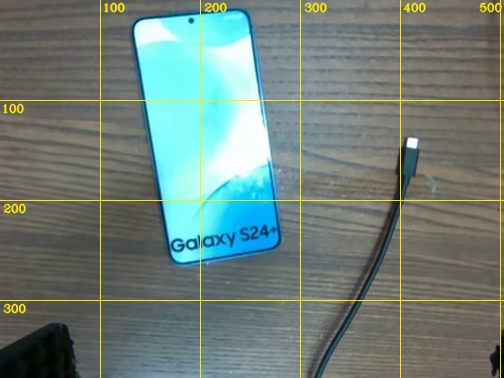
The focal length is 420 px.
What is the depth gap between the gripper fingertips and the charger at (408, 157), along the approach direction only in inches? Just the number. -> 8.0
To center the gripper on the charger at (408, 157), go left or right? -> right
